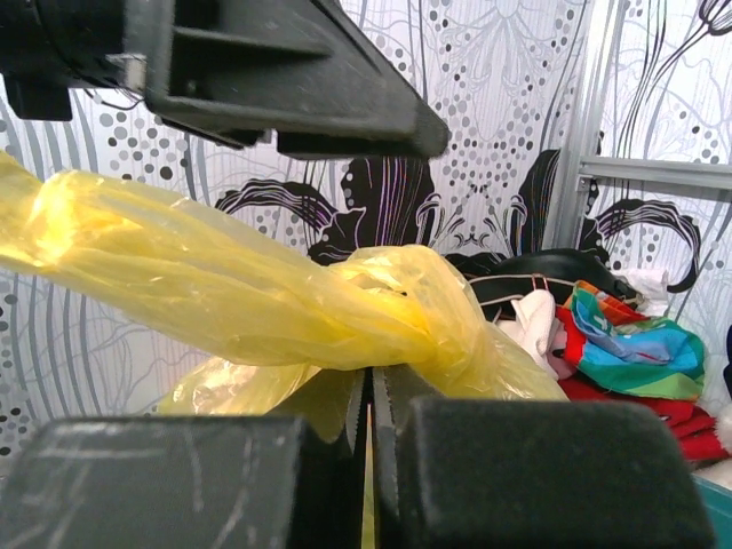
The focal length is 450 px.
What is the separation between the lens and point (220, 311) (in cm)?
8.6

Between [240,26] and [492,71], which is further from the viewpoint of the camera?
[492,71]

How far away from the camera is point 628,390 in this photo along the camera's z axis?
0.56m

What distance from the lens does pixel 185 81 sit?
5.10 inches

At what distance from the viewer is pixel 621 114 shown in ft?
2.30

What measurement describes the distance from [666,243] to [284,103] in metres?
0.70

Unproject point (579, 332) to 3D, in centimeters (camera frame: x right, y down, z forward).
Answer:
(27.4, 6.6, 57.2)

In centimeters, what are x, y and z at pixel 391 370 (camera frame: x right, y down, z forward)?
(0.6, 2.1, 10.3)

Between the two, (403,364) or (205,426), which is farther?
(403,364)

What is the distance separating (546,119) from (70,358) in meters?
0.81

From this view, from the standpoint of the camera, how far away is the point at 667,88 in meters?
0.63

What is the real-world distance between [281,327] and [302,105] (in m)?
0.07

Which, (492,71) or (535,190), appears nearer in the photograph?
(492,71)

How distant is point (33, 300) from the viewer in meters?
0.55

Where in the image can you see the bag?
[368, 482]

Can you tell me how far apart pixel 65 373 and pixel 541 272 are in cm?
68.0

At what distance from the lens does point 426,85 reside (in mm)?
650

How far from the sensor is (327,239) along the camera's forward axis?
0.67 meters
